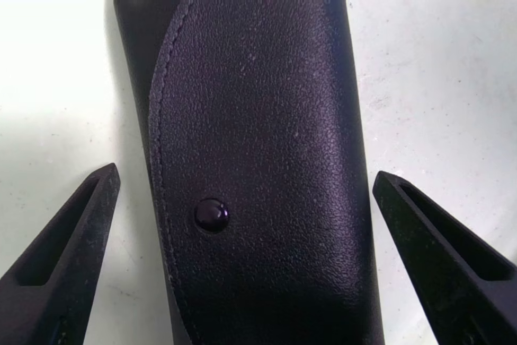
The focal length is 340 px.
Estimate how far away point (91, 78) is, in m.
0.116
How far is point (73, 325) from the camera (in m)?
0.078
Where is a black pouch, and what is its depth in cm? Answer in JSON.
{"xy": [265, 132], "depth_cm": 8.5}
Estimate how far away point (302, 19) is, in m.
0.081
